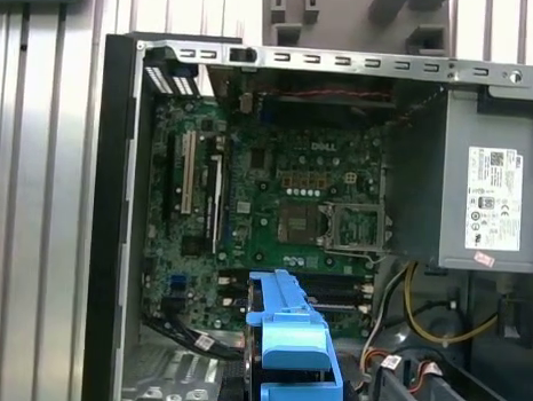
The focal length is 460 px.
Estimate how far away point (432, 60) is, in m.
0.331
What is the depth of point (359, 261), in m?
0.482
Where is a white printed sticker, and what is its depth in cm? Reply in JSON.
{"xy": [493, 168], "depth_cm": 34.5}
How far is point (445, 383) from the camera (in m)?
0.410
